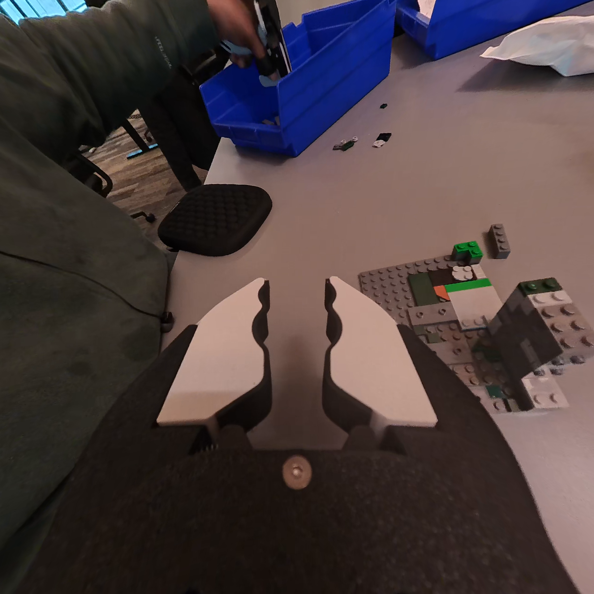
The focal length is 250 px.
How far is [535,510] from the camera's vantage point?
0.157 feet

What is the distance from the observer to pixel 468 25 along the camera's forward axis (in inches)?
15.83

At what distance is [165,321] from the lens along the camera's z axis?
0.28 metres

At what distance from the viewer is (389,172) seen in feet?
1.04

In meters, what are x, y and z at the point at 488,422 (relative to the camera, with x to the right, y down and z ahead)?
(0.048, 0.031, 0.062)

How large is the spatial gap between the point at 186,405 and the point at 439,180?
33.0 centimetres

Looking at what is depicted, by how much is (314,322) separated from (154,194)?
104.31 inches

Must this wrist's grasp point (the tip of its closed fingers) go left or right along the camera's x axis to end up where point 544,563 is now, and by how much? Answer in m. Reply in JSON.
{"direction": "right", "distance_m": 0.041}

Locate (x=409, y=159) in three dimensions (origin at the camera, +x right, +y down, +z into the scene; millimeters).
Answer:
(143, -174, 317)

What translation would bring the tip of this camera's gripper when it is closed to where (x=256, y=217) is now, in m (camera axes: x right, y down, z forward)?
(-0.053, -0.095, 0.182)

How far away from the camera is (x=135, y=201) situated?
7.706 ft

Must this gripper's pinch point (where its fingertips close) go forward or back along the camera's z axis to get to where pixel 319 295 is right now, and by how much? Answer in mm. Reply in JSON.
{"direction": "forward", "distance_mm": 102}

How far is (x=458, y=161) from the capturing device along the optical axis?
0.949 feet

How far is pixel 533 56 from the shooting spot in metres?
0.30

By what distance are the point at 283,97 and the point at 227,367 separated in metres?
0.38

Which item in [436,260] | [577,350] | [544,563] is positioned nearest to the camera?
[544,563]

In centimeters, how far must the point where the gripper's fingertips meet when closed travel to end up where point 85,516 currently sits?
11.6

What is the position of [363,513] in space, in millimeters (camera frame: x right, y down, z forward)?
(12, 38, 44)

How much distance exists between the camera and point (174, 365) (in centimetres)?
7.7

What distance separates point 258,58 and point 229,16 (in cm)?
6.0

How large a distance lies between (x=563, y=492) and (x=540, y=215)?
0.21m

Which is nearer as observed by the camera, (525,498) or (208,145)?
(525,498)

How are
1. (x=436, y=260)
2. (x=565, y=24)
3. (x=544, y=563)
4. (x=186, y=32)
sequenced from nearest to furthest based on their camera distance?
(x=544, y=563), (x=436, y=260), (x=565, y=24), (x=186, y=32)

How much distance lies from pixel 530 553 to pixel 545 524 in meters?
0.14

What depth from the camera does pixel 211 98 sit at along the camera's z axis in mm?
452

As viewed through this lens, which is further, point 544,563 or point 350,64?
point 350,64

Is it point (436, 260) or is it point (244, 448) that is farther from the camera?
point (436, 260)
